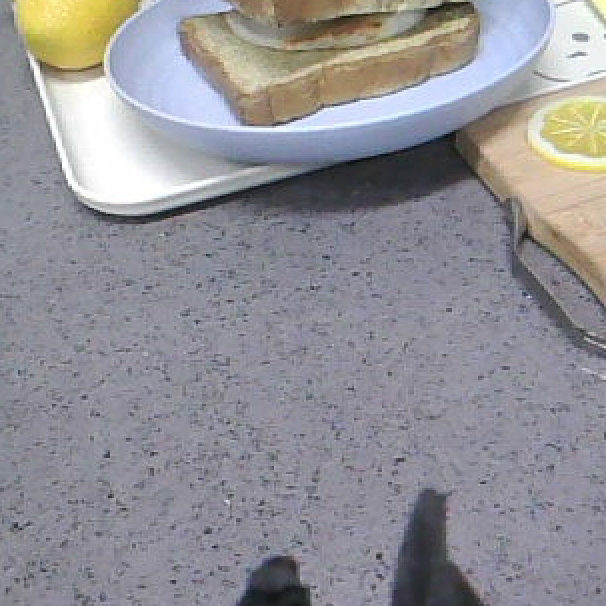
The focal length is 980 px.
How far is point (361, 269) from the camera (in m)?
0.43
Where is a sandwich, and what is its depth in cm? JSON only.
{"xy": [307, 41], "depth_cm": 47.9}
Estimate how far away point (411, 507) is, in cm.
34.3
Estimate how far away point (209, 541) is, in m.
0.34
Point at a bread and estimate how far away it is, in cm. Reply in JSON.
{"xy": [271, 89], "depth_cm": 46.2}
